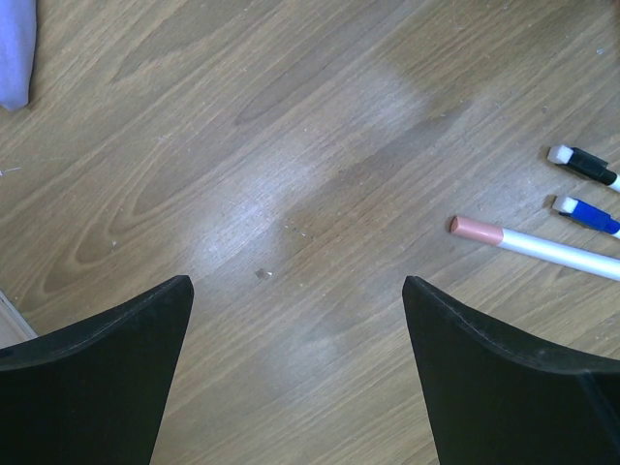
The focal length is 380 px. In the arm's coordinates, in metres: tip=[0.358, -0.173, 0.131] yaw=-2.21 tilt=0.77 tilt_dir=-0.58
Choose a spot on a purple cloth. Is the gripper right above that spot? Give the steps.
Purple cloth: pixel (17, 60)
Spot straight below the gripper: (313, 247)
Gap right in the image ≈ -0.184 m
Gap up in the image ≈ 0.121 m
Image right, in the arm's axes = (cos(yaw), sin(yaw)) = (cos(-2.21), sin(-2.21)) = (-0.597, -0.803)
Image up, in the arm's axes = (-sin(yaw), cos(yaw)) = (0.803, -0.597)
Move = gap right × image right + gap up × image up = -0.184 × (-0.597, -0.803) + 0.121 × (0.803, -0.597) = (0.207, 0.076) m
New position = tip + move = (0.358, -0.173) + (0.207, 0.076) = (0.565, -0.097) m
Length of the move = √(0.207² + 0.076²) = 0.221 m
Lined up (within 0.02 m)? 0.221 ≥ 0.02, so no
